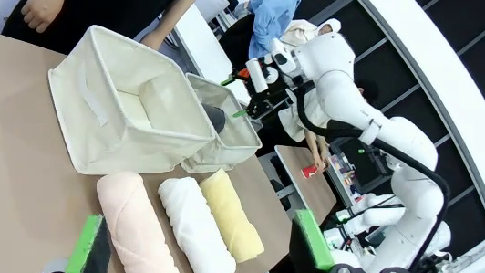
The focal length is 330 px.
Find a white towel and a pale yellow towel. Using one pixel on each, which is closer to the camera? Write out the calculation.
White towel: at (197, 233), depth ≈ 57.5 cm
Pale yellow towel: at (239, 234), depth ≈ 69.8 cm
Depths: 57.5 < 69.8
Closer: white towel
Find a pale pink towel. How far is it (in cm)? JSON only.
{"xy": [136, 231], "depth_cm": 45.6}
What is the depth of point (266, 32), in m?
1.944
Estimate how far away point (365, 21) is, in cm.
372.2
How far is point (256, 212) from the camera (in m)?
0.979
